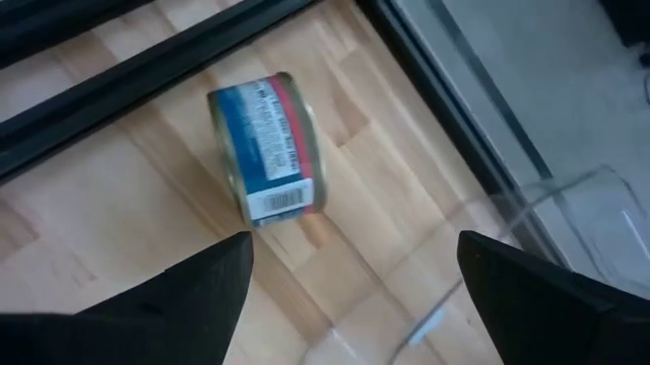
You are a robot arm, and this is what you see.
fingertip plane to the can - 2.2 inches
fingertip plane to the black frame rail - 4.3 inches
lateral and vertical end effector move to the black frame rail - 4.5 inches to the left, 2.0 inches up
